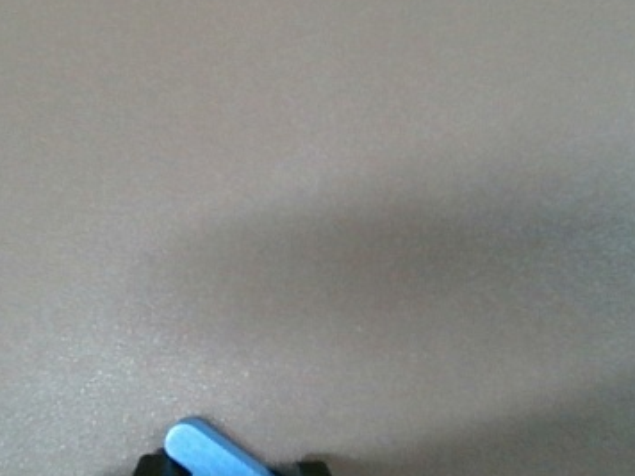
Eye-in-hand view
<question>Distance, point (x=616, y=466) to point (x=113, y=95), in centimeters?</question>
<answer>14.8 cm</answer>
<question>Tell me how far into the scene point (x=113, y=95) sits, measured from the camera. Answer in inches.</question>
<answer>6.8 in</answer>
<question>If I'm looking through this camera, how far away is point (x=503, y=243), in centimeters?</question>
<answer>16.5 cm</answer>
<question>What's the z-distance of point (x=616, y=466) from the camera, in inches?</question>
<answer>6.2 in</answer>
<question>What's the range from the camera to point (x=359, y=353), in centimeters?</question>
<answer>16.2 cm</answer>
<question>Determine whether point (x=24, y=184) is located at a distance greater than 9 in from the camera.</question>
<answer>no</answer>
